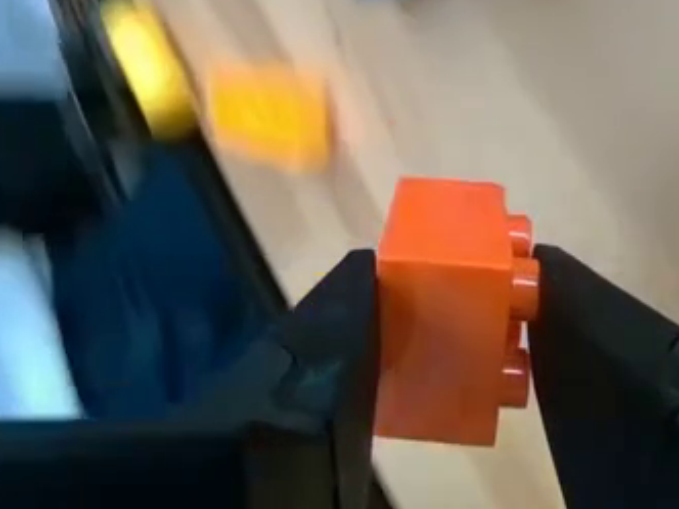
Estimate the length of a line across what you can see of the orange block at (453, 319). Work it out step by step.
Actual size ≈ 4.1 cm
Opposite edges: (445, 442), (464, 183)
Size in pixels = √((464 - 445)² + (442 - 183)²) = 260 px
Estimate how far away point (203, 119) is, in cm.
38.3
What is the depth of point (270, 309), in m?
0.37
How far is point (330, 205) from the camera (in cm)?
32.3
